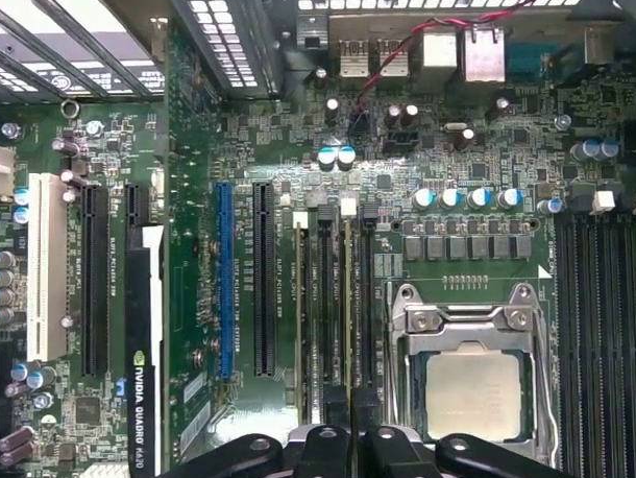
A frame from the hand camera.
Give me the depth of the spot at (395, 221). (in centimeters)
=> 19.9 centimeters, roughly.
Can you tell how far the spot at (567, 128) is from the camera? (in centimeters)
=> About 20.0 centimeters.
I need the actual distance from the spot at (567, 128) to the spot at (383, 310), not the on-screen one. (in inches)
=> I'd say 5.0 inches.
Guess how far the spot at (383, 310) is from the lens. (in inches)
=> Approximately 7.7 inches.
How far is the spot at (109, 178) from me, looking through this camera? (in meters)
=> The spot at (109, 178) sits about 0.203 meters away.
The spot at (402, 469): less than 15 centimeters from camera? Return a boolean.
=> True
